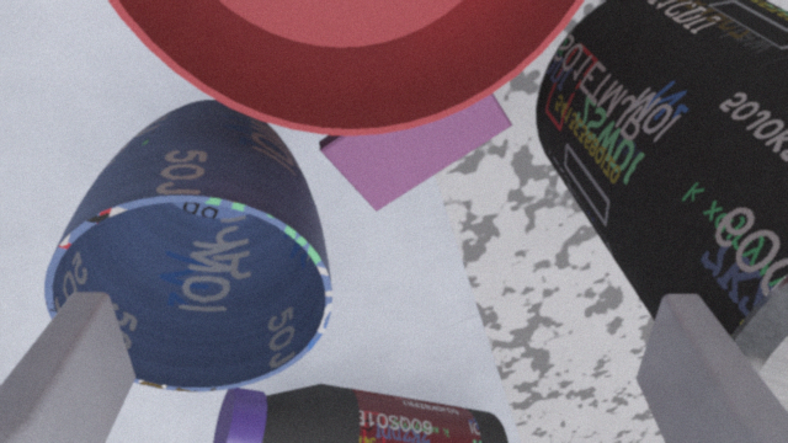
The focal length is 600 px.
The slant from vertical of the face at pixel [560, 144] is 0°.
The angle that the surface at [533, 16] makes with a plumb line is 2°.
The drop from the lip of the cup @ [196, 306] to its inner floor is 2.4 inches.
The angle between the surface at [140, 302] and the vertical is 6°.
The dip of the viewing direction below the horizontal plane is 51°.
